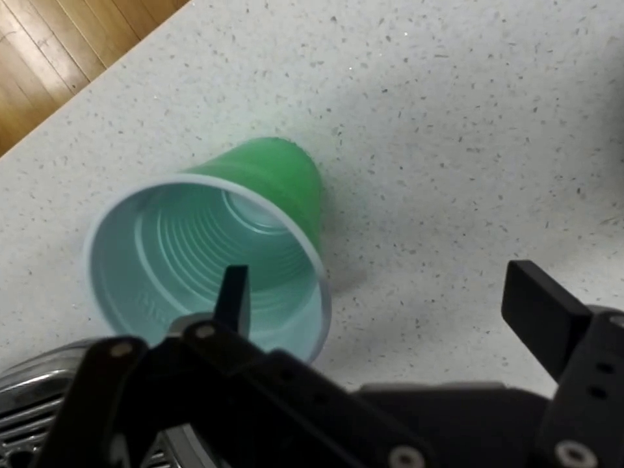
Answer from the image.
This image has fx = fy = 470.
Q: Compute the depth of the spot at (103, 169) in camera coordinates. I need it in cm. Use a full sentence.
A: The spot at (103, 169) appears at a camera distance of 28.4 centimeters.
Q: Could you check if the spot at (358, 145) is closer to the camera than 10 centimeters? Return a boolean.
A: false
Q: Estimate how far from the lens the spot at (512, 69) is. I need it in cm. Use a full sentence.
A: The range from the camera to the spot at (512, 69) is 23.2 centimeters.
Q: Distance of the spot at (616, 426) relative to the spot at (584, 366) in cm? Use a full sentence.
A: The actual distance between the spot at (584, 366) and the spot at (616, 426) is close to 1.7 centimeters.
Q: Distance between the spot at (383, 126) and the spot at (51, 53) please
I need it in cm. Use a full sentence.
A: The actual distance between the spot at (383, 126) and the spot at (51, 53) is close to 118.1 centimeters.
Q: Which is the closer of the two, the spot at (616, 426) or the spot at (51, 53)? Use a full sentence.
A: Out of the spot at (616, 426) and the spot at (51, 53), closest to the camera is the spot at (616, 426).
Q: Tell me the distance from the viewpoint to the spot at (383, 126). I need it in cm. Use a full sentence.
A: The z-distance from the camera to the spot at (383, 126) is 25.1 centimeters.
